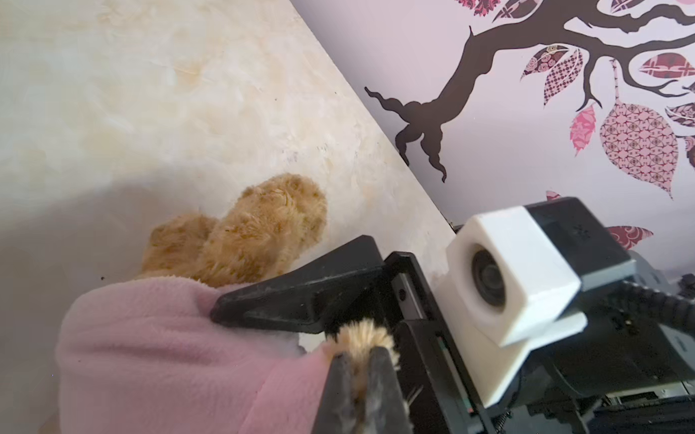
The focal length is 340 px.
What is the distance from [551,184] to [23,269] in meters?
0.714

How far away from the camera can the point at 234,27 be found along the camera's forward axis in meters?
0.481

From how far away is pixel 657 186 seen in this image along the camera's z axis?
1.781ft

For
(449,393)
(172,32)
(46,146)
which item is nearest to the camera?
(449,393)

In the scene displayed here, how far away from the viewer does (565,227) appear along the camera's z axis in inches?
4.13

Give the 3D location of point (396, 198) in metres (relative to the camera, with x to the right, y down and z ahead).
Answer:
(0.086, -0.033, 0.579)

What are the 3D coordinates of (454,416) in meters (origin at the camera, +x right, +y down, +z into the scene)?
(0.042, 0.072, 0.139)

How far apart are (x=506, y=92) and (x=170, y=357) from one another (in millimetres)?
635

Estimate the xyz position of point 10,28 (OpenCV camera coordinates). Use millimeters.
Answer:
(-286, -150, 278)

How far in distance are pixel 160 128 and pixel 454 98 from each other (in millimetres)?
515

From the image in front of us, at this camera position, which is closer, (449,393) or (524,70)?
(449,393)

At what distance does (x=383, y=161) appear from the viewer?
0.605 meters

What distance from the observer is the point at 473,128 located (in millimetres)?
641

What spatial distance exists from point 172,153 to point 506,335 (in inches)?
12.90

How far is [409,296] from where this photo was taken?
17.7cm

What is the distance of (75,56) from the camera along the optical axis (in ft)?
1.003

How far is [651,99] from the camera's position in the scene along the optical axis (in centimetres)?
49.8

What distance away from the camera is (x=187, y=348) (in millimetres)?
132

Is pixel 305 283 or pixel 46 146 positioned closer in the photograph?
pixel 305 283

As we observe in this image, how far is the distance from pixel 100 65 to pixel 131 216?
0.153 metres

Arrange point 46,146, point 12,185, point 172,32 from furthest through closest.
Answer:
point 172,32 → point 46,146 → point 12,185

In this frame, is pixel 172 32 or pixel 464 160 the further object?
pixel 464 160

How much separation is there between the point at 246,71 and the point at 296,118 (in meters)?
0.091
